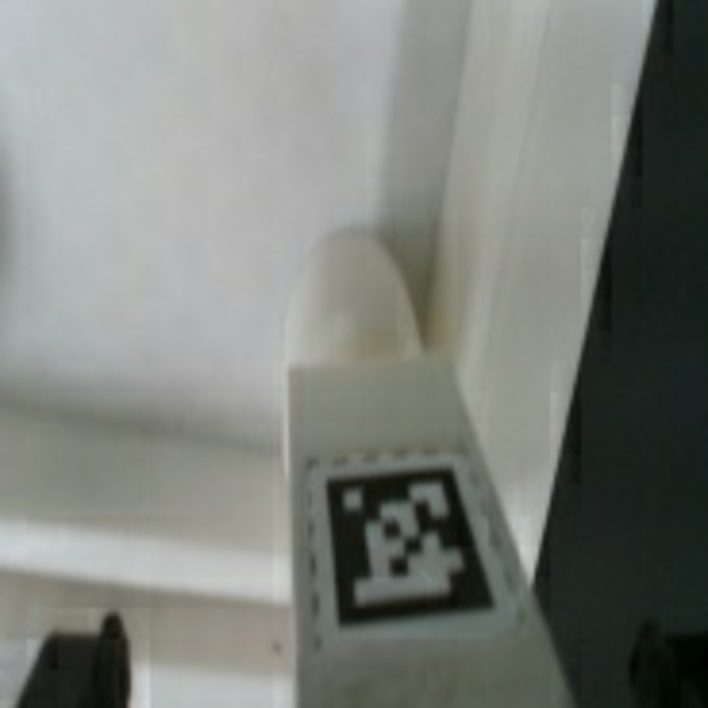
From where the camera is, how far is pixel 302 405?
0.106m

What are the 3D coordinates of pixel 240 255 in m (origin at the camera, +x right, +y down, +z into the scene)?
(-0.027, -0.013, 0.145)

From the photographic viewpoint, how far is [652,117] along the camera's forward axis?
0.152 m

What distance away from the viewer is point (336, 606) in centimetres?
7.9

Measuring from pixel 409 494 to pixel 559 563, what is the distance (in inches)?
4.28

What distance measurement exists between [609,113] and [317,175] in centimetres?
6.3

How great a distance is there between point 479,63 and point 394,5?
0.79 inches

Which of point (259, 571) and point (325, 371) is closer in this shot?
point (325, 371)

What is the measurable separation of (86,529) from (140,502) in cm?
1.2

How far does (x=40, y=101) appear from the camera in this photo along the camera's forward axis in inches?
5.13

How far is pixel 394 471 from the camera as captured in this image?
0.095 meters

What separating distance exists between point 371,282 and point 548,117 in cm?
4.3

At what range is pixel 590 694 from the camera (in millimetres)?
200

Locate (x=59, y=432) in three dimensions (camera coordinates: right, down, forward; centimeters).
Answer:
(-7.3, 1.1, 15.0)

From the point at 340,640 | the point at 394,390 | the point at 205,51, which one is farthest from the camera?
the point at 205,51

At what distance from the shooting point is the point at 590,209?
0.409 feet

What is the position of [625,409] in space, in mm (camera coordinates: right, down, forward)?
(76, 9, 173)

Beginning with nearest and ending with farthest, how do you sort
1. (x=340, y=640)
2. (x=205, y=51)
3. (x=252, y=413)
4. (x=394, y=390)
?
(x=340, y=640)
(x=394, y=390)
(x=205, y=51)
(x=252, y=413)

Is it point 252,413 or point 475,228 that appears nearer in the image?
point 475,228

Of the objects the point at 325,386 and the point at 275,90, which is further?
the point at 275,90

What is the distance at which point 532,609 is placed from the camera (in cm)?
7.9

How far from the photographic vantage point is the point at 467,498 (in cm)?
9.2

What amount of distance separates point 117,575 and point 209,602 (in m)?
0.023
